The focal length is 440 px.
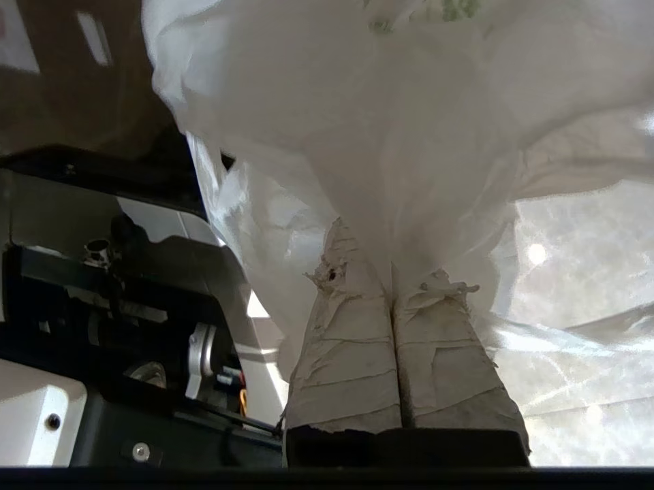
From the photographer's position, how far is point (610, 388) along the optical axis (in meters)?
0.684

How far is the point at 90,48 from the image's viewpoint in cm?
65.3

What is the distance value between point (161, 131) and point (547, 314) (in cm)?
65.8

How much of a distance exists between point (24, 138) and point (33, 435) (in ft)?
2.066

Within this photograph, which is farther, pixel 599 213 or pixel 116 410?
pixel 599 213

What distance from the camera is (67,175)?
0.462 metres

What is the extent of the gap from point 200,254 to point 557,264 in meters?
0.489

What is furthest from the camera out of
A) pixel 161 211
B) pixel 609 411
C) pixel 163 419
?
pixel 609 411

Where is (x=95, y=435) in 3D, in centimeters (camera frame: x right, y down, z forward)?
(-17.1, 14.1, 32.7)

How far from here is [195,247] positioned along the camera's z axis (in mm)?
449

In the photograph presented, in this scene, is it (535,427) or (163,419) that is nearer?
(163,419)

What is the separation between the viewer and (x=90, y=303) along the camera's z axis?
539 millimetres

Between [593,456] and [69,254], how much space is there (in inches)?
34.71

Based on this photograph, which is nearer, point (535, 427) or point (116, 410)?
point (116, 410)

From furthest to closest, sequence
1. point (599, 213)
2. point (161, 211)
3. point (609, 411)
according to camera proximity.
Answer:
1. point (609, 411)
2. point (599, 213)
3. point (161, 211)

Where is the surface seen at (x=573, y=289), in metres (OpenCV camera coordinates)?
(0.362, 0.065, 0.625)

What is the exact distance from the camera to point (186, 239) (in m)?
0.447

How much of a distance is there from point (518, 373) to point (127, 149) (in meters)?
0.743

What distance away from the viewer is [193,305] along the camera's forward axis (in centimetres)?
49.9

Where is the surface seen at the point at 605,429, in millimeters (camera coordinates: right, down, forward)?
(476, 316, 724)

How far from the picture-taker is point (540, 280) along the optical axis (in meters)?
0.634

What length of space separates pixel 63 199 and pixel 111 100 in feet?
0.952

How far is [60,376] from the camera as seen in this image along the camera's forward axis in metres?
0.325
